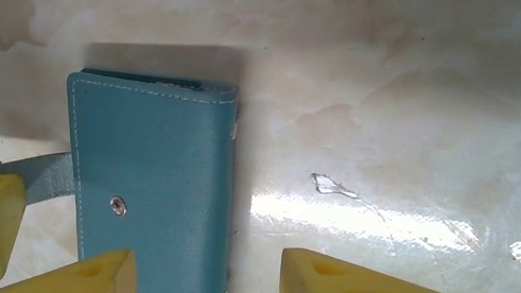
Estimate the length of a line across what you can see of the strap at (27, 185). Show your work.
True size ~ 1.9 cm
Edges: (22, 160), (31, 203)
Size in the image = sqrt((31 - 22)**2 + (203 - 160)**2) = 44 px
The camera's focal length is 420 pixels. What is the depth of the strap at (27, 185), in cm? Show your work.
Distance from the camera = focal length * true size / size in the image = 420 * 1.9 / 44 = 18.1 cm
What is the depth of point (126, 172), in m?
0.16
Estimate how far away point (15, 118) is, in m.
0.21
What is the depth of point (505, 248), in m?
0.13
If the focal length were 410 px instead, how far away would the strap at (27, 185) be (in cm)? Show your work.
Distance from the camera = focal length * true size / size in the image = 410 * 1.9 / 44 = 17.7 cm
